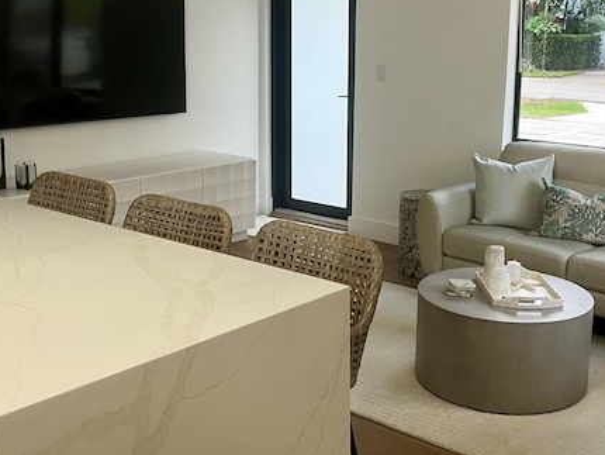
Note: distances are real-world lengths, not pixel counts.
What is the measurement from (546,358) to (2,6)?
3.62m

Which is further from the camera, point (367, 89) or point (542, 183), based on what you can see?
point (367, 89)

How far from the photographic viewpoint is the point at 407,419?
3.46 m

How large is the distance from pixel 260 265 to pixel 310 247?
14.1 inches

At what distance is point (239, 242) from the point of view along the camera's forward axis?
614cm

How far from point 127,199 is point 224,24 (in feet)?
5.89

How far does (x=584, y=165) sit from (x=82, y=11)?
3.24 metres

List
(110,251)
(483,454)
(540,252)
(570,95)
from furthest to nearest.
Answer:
1. (570,95)
2. (540,252)
3. (483,454)
4. (110,251)

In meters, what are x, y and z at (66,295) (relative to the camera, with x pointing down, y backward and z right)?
(0.14, -1.78, -0.49)

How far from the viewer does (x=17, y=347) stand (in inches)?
58.6

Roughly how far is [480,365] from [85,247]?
1887 millimetres

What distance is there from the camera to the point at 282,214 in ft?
22.8

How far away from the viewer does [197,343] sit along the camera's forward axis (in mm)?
1507

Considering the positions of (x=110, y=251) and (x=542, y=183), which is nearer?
(x=110, y=251)

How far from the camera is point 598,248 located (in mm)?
4348

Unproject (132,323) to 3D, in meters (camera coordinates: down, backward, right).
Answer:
(0.18, -1.60, -0.32)

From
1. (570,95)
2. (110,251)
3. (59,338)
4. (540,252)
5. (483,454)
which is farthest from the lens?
(570,95)

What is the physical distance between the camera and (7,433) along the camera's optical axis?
1.25 metres

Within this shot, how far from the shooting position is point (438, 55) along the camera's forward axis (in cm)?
560

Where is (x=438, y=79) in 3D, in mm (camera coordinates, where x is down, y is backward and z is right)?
(-1005, -5634, 924)

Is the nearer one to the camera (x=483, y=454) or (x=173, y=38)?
(x=483, y=454)

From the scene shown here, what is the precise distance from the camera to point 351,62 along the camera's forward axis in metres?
6.32

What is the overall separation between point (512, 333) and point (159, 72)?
11.4 ft
